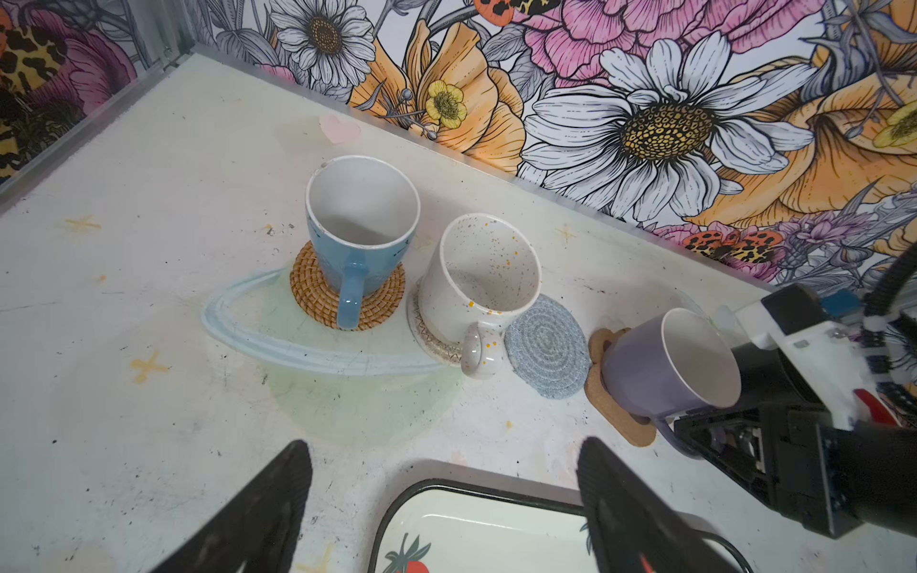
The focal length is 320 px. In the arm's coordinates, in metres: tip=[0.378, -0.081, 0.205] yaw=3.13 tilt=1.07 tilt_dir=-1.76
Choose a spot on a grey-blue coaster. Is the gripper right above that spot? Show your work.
Grey-blue coaster: pixel (547, 347)
Spot straight below the gripper: (365, 485)
Gap right in the image ~ 0.180 m
Gap up in the image ~ 0.121 m
Image right, in the arm's axes = (cos(yaw), sin(yaw)) = (cos(3.13), sin(3.13)) = (-1.000, 0.012)
Image up, in the arm's axes = (-sin(yaw), cos(yaw)) = (-0.012, -1.000)
Move = gap right * image right + gap up * image up = 0.180 * (-1.000, 0.012) + 0.121 * (-0.012, -1.000) = (-0.181, -0.119) m
Goal = tip + move = (0.378, -0.081) + (-0.181, -0.119) = (0.197, -0.200) m
Distance to move = sqrt((-0.181)**2 + (-0.119)**2) = 0.217 m
Lined up (within 0.02 m)? 0.217 >= 0.02, so no
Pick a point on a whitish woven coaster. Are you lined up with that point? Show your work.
Whitish woven coaster: pixel (427, 337)
Spot straight below the gripper: (365, 485)
Gap right in the image ~ 0.043 m
Gap up in the image ~ 0.115 m
Image right, in the arm's axes = (cos(yaw), sin(yaw)) = (cos(3.13), sin(3.13)) = (-1.000, 0.012)
Image up, in the arm's axes = (-sin(yaw), cos(yaw)) = (-0.012, -1.000)
Move = gap right * image right + gap up * image up = 0.043 * (-1.000, 0.012) + 0.115 * (-0.012, -1.000) = (-0.044, -0.114) m
Goal = tip + move = (0.378, -0.081) + (-0.044, -0.114) = (0.334, -0.195) m
Distance to move = sqrt((-0.044)**2 + (-0.114)**2) = 0.122 m
Lined up (within 0.02 m)? 0.122 >= 0.02, so no
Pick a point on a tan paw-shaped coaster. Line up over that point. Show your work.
Tan paw-shaped coaster: pixel (607, 402)
Spot straight below the gripper: (365, 485)
Gap right in the image ~ 0.246 m
Gap up in the image ~ 0.071 m
Image right, in the arm's axes = (cos(yaw), sin(yaw)) = (cos(3.13), sin(3.13)) = (-1.000, 0.012)
Image up, in the arm's axes = (-sin(yaw), cos(yaw)) = (-0.012, -1.000)
Move = gap right * image right + gap up * image up = 0.246 * (-1.000, 0.012) + 0.071 * (-0.012, -1.000) = (-0.247, -0.068) m
Goal = tip + move = (0.378, -0.081) + (-0.247, -0.068) = (0.131, -0.149) m
Distance to move = sqrt((-0.247)**2 + (-0.068)**2) = 0.256 m
Already lined up (within 0.02 m)? 0.256 >= 0.02, so no
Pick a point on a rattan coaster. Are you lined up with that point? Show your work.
Rattan coaster: pixel (318, 297)
Spot straight below the gripper: (365, 485)
Gap right in the image ~ -0.062 m
Gap up in the image ~ 0.138 m
Image right, in the arm's axes = (cos(yaw), sin(yaw)) = (cos(3.13), sin(3.13)) = (-1.000, 0.012)
Image up, in the arm's axes = (-sin(yaw), cos(yaw)) = (-0.012, -1.000)
Move = gap right * image right + gap up * image up = -0.062 * (-1.000, 0.012) + 0.138 * (-0.012, -1.000) = (0.060, -0.139) m
Goal = tip + move = (0.378, -0.081) + (0.060, -0.139) = (0.438, -0.220) m
Distance to move = sqrt(0.060**2 + (-0.139)**2) = 0.151 m
Lined up (within 0.02 m)? 0.151 >= 0.02, so no
